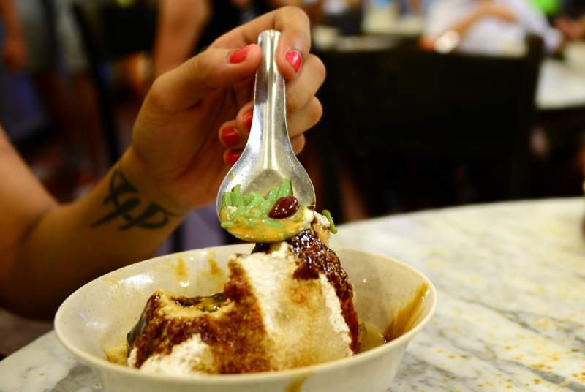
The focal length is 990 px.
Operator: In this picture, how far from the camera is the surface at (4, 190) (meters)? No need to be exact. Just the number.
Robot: 0.68
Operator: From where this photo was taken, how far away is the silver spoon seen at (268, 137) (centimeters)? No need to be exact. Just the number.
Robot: 52
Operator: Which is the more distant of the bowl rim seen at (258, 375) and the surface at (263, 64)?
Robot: surface at (263, 64)
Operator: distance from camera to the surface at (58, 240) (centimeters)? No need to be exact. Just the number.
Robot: 67
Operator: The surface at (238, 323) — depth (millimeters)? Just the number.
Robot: 416
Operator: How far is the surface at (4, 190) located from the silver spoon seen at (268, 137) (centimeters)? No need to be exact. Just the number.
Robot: 25
